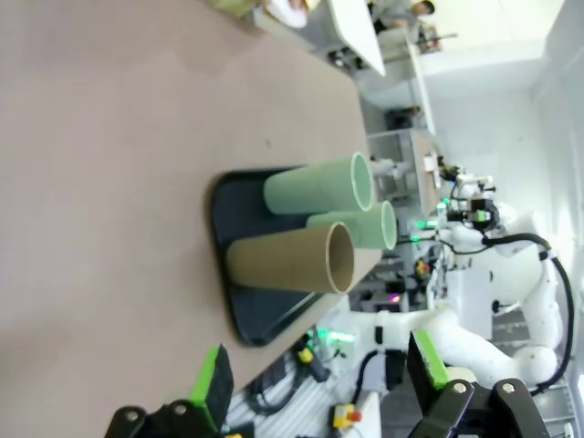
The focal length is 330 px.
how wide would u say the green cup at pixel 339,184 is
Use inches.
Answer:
I'd say 2.8 inches.
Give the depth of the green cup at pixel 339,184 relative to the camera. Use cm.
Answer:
It's 45.7 centimeters away.
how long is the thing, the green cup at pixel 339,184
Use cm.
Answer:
About 17.3 centimeters.
